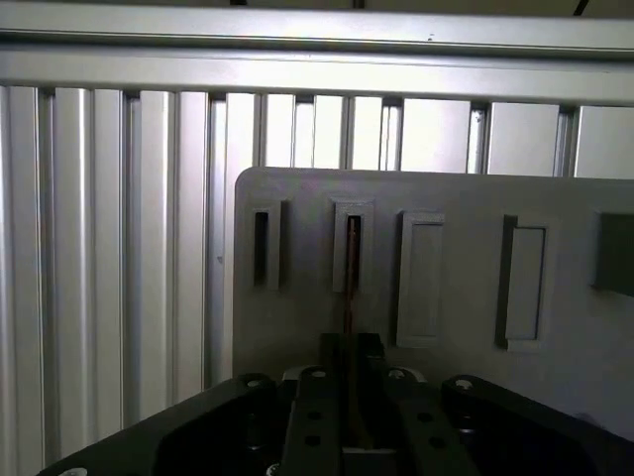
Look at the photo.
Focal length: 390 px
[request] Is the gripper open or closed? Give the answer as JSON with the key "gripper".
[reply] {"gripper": "closed"}
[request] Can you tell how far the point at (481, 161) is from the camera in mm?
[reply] 177 millimetres
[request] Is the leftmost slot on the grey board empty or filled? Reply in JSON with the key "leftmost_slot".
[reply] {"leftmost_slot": "empty"}
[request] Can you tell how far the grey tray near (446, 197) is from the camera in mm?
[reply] 168 millimetres
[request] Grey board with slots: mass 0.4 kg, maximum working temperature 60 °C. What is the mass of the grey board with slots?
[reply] 0.4 kg
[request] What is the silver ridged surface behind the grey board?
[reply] It is a metal surface made of grooved, aluminium-looking profiles.
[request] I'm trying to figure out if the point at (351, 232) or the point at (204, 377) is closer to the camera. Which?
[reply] the point at (351, 232)
